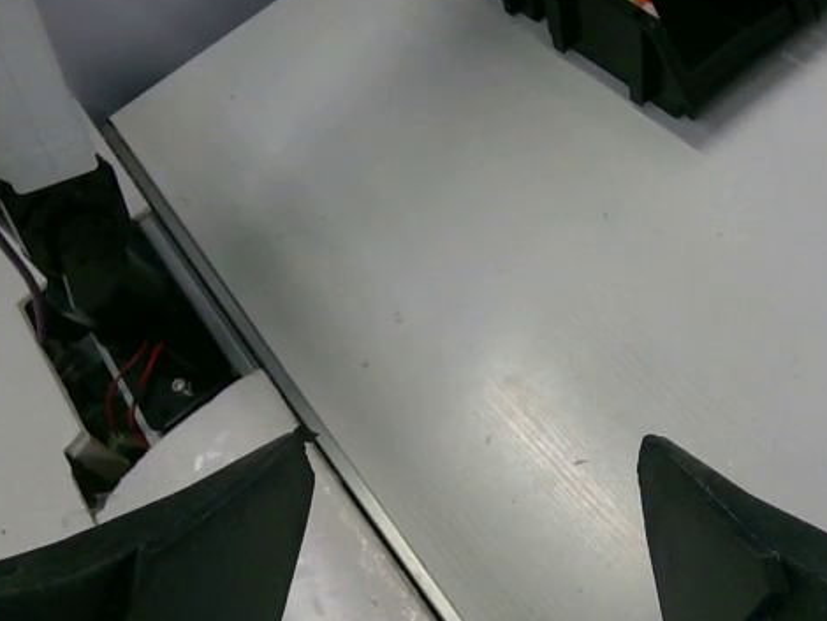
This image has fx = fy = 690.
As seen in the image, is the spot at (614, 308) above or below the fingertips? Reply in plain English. In the image, the spot at (614, 308) is above the fingertips.
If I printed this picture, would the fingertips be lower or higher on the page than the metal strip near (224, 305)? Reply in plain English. The fingertips are lower in the picture.
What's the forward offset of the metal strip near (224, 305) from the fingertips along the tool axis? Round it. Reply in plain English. Close to 28 cm.
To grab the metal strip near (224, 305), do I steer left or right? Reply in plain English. The metal strip near (224, 305)? left.
